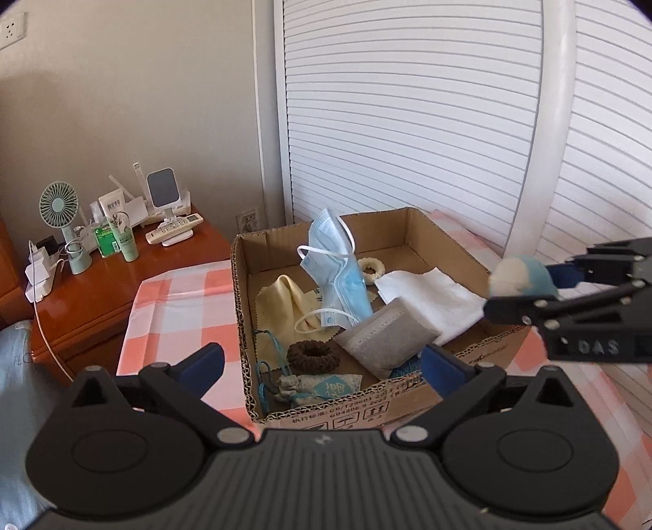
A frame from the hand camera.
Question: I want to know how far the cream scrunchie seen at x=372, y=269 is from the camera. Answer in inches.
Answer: 15.6 inches

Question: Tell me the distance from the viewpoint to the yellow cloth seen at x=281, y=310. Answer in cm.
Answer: 30.8 centimeters

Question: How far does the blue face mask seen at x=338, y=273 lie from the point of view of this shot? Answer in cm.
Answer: 32.8 centimeters

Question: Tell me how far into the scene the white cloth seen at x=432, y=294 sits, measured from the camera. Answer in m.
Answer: 0.330 meters

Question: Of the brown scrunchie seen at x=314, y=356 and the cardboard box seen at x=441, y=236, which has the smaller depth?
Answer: the brown scrunchie

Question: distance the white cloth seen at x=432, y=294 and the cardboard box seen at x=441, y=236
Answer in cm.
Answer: 8.0 centimeters

